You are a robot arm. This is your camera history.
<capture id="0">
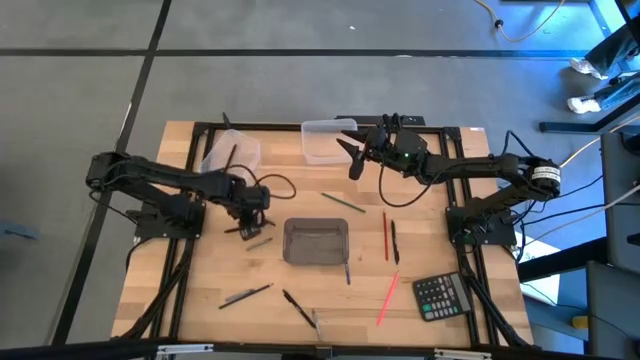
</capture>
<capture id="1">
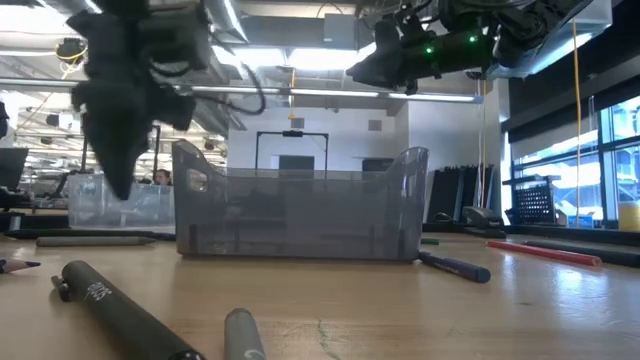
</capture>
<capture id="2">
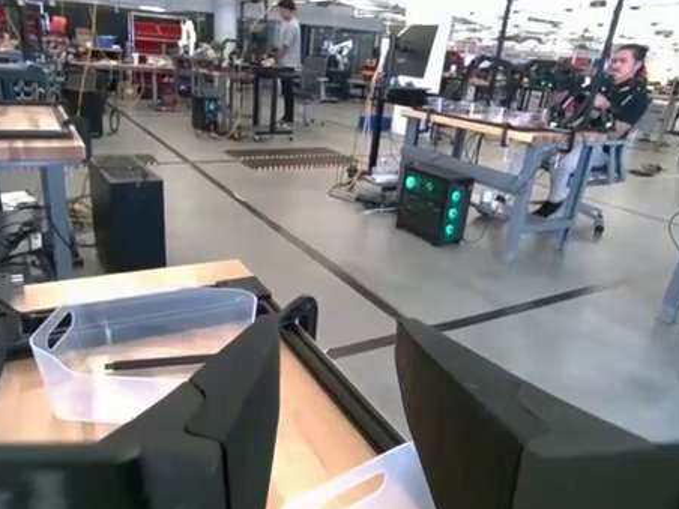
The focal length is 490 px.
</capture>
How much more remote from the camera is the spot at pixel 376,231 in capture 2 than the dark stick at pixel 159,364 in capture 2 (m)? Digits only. 3.05
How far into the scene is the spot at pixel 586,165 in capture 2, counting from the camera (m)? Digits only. 3.52
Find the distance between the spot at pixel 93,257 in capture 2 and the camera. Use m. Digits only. 2.52
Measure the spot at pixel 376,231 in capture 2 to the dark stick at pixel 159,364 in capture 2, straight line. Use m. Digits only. 3.10
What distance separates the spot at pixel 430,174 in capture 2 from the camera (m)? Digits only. 3.39
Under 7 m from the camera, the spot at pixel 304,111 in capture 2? yes
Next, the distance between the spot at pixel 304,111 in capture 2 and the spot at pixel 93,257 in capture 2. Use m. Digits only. 3.84
